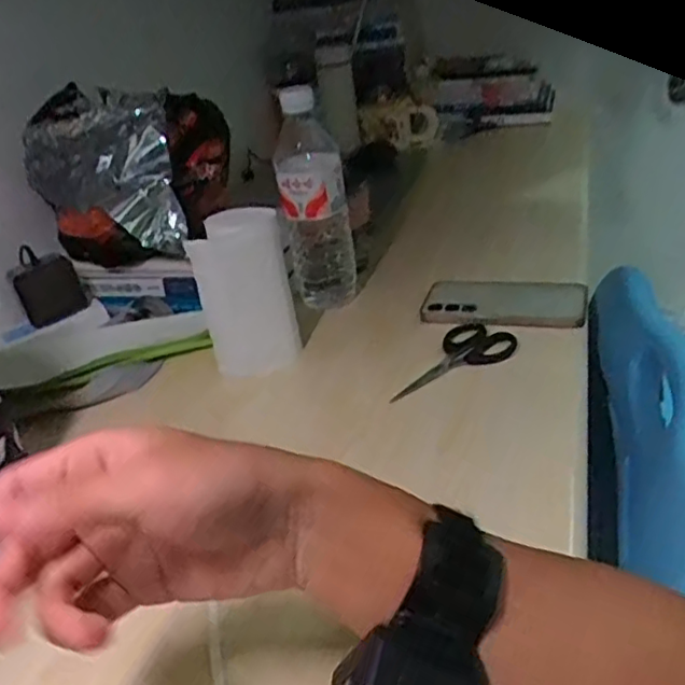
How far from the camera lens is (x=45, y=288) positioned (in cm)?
71.6

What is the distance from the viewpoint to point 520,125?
1129 mm

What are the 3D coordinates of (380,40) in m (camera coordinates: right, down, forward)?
(0.085, -0.673, 1.505)

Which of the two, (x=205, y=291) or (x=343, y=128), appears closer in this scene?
(x=205, y=291)

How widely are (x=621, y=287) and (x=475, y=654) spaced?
0.452 metres

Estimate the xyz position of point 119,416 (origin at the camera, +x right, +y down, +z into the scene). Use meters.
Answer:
(-0.212, 0.070, 0.641)

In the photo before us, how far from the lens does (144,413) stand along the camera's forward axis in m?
0.646

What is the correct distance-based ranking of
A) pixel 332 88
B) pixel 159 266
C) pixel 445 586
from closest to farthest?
pixel 445 586
pixel 159 266
pixel 332 88

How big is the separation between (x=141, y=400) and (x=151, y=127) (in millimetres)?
407

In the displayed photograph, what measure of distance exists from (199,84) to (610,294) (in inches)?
42.36

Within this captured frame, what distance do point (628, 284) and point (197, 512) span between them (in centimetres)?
51.0

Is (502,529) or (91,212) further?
(91,212)

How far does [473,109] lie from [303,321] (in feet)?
2.313

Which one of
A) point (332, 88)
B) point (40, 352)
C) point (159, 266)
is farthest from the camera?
point (332, 88)

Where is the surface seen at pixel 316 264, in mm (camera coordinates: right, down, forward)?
(-28, -84, 729)

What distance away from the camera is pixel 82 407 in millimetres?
636

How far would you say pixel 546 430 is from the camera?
58.8 cm

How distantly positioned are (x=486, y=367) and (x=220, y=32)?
1.044 m

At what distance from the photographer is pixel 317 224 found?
697 mm

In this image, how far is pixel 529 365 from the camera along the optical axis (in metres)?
0.599

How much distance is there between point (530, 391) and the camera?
0.594 metres

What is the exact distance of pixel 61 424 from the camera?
2.062ft

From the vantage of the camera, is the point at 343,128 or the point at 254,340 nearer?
the point at 254,340
